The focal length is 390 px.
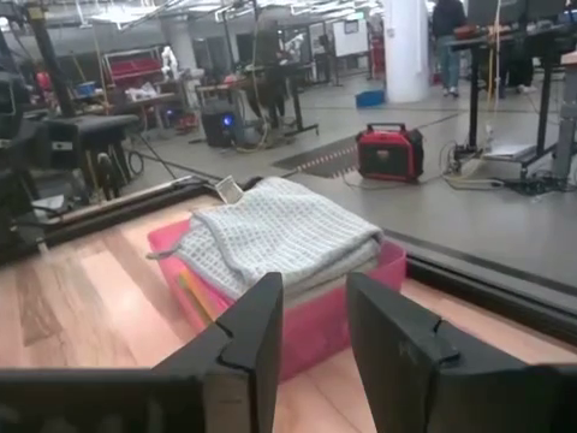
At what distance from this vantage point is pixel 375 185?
3.296 m

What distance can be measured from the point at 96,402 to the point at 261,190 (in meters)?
0.408

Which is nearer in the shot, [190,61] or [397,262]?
[397,262]

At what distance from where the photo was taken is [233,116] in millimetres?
4946

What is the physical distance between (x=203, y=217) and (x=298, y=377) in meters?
0.178

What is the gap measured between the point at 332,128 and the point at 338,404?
5.037 m

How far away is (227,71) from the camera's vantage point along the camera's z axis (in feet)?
16.133

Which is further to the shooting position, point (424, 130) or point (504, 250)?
point (424, 130)

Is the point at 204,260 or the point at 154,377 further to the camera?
the point at 204,260

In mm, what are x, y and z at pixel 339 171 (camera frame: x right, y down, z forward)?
(477, -424, 3713)

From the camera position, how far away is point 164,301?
44.7cm

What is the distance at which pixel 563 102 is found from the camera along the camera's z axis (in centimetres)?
264.7

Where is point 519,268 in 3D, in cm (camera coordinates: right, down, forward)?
(112.6, 25.5, 193.2)

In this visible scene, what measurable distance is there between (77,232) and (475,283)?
0.628 m

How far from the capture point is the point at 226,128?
4984 mm

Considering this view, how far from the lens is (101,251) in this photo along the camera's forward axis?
60.8 cm

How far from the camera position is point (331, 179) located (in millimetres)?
3608
